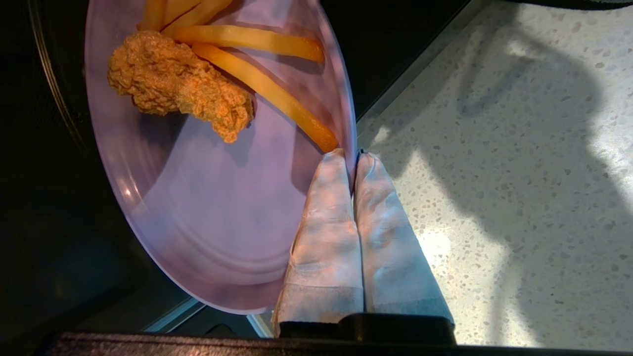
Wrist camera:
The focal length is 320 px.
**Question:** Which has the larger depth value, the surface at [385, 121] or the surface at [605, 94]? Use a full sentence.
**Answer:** Of the surface at [385, 121] and the surface at [605, 94], the more remote from the camera is the surface at [385, 121].

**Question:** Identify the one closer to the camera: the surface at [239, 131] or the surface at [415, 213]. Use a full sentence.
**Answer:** In this photo, of the surface at [239, 131] and the surface at [415, 213], the one closer to the camera is the surface at [239, 131].

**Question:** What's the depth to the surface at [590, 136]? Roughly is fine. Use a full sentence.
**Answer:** In camera coordinates, the surface at [590, 136] has a depth of 16 cm.

